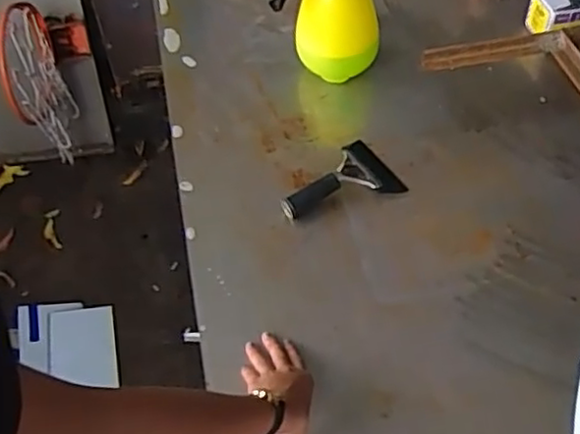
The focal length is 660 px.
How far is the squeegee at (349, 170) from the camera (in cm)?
97.7
